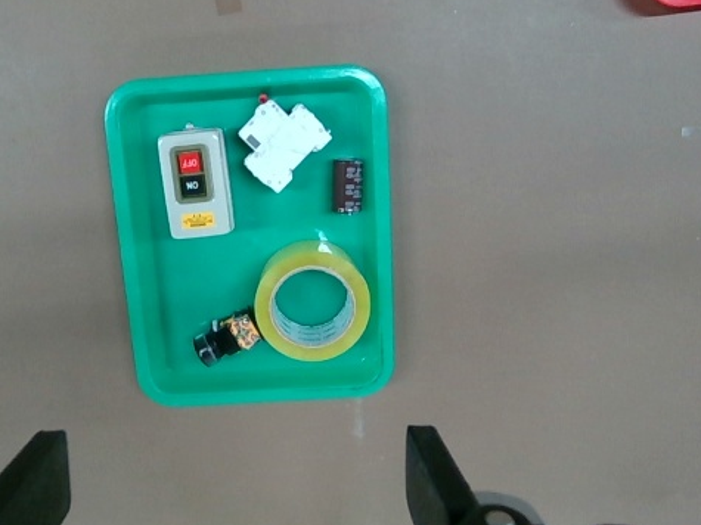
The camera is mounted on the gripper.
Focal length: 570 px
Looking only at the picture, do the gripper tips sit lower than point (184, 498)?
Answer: no
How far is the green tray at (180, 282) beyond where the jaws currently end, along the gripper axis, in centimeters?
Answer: approx. 42.7 cm
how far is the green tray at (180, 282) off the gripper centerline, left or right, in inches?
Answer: 3.5 in to the left
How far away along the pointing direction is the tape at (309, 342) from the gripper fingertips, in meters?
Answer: approx. 0.392 m
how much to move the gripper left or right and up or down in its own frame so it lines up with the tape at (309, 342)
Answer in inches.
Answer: 1.7 in to the right, 3.5 in down
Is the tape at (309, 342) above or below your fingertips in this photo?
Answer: above
